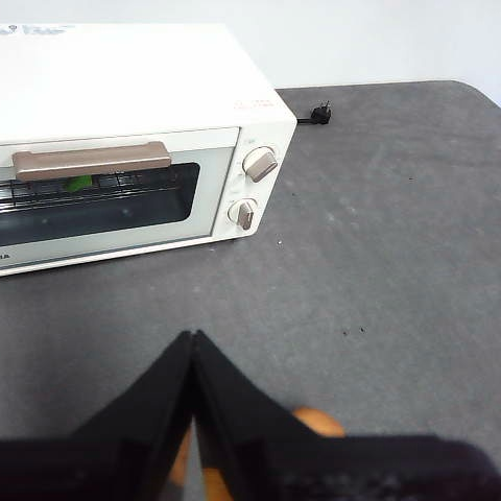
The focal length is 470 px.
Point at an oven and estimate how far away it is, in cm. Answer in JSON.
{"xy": [79, 78], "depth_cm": 46.8}
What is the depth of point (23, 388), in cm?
47.0
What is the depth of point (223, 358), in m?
0.11
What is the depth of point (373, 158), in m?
0.82
